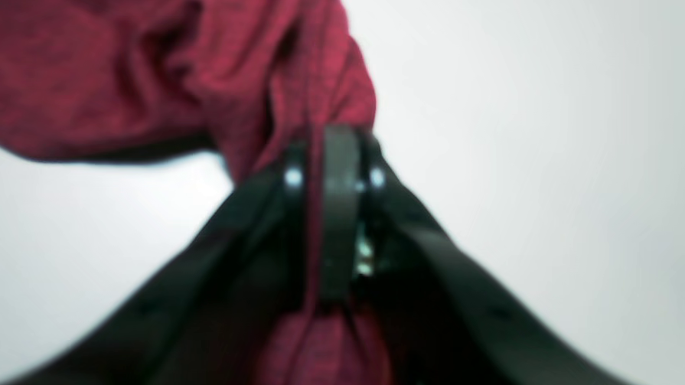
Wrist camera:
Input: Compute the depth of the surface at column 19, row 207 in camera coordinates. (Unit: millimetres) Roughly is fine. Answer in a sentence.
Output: The z-distance from the camera to the surface at column 19, row 207 is 105 millimetres.
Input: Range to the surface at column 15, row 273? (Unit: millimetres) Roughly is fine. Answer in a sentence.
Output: Looking through the camera, the surface at column 15, row 273 is about 101 millimetres away.
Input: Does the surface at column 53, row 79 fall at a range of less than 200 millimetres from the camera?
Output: yes
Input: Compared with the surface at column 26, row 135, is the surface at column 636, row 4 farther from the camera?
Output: yes
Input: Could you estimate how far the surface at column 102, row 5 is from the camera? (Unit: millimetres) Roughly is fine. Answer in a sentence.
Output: Seen from the camera, the surface at column 102, row 5 lies at a depth of 122 millimetres.
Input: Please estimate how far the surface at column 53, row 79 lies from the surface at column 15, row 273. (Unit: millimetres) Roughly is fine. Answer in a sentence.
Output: Measured in 3D, the distance from the surface at column 53, row 79 to the surface at column 15, row 273 is 55 millimetres.
